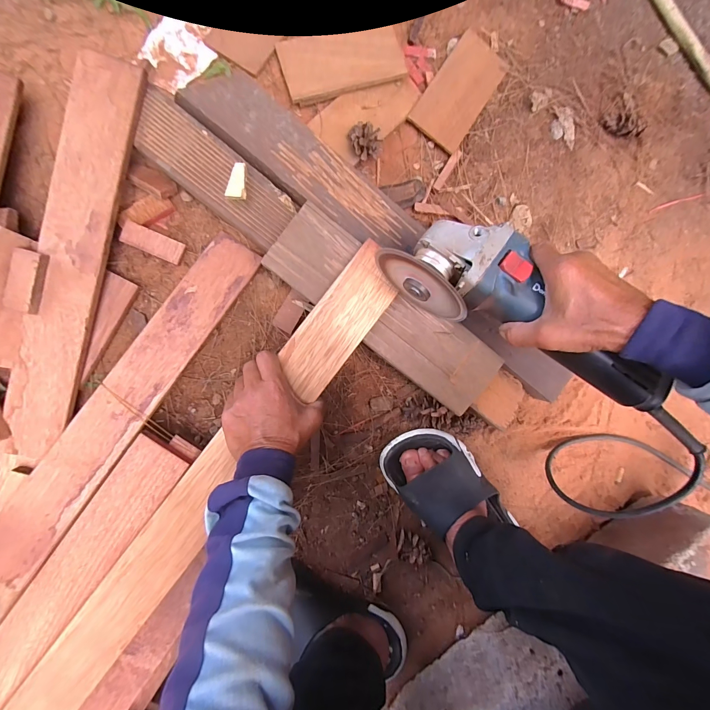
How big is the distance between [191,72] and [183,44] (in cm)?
3.7

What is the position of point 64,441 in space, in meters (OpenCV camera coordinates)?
(-0.327, 0.098, 0.363)

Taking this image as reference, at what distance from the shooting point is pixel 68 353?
36.6 centimetres

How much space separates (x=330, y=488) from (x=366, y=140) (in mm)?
460

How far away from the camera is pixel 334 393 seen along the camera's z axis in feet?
1.433

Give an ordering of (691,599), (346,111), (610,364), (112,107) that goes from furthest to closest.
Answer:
1. (346,111)
2. (112,107)
3. (610,364)
4. (691,599)

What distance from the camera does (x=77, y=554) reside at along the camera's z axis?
36.1 cm

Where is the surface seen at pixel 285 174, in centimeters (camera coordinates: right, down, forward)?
(-8.2, -21.3, 37.9)

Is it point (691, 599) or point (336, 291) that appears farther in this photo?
point (336, 291)

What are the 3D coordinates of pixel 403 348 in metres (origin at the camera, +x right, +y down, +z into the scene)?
(0.059, -0.008, 0.389)

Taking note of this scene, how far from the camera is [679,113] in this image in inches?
19.25

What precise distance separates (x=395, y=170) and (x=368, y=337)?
250 mm

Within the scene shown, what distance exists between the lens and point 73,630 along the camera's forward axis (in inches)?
13.85

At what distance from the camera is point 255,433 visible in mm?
328

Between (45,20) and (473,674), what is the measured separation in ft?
3.200

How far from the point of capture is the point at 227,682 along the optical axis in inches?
7.31

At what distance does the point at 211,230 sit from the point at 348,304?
20.9 cm

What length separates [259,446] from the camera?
326 mm

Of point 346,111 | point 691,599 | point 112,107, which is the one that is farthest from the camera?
point 346,111

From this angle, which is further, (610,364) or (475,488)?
(475,488)

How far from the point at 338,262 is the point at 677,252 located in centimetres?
52.1

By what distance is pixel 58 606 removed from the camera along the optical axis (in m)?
0.360

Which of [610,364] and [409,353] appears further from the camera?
[409,353]
